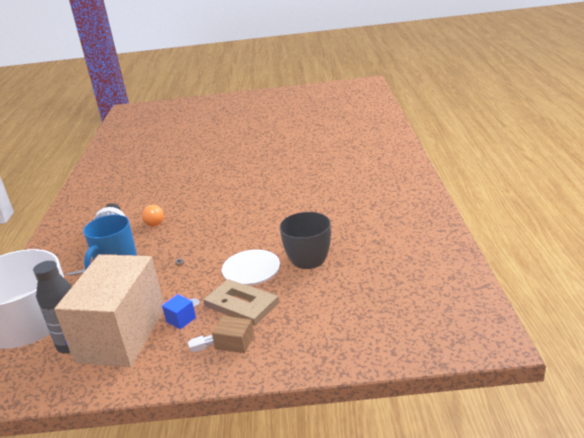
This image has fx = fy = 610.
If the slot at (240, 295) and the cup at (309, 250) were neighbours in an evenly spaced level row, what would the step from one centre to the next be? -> 0.142 m.
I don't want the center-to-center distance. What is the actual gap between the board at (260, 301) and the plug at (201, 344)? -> 0.050 m.
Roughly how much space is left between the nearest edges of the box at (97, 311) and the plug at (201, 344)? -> 0.067 m.
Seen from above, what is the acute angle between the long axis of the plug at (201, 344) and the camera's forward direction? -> 72 degrees.
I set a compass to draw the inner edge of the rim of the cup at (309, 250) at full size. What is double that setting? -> 0.078 m.
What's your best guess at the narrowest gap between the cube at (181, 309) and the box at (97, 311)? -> 0.013 m.
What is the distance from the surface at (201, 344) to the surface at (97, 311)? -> 0.144 m.
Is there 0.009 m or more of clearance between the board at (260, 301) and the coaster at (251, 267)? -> No.
